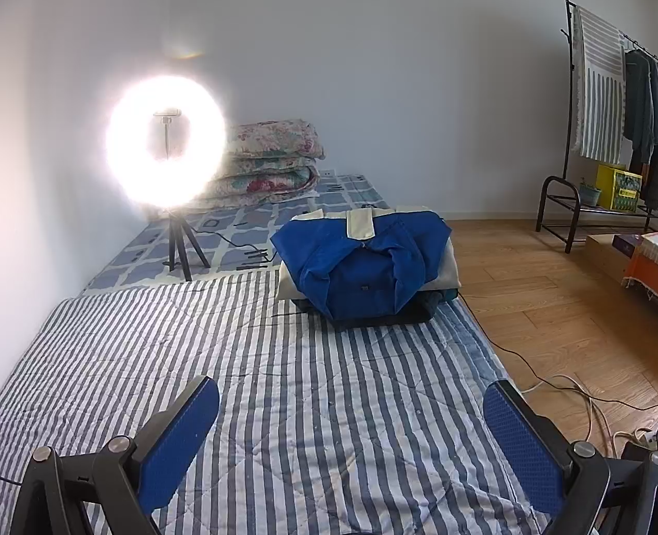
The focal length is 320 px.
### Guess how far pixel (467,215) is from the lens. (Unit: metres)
1.976 m

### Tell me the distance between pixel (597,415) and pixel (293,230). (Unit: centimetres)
96.3 cm

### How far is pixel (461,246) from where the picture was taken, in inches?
61.0 in

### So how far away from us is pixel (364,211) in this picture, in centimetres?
72.5 cm

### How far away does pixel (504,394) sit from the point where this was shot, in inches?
3.5 in

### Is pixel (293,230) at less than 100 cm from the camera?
Yes

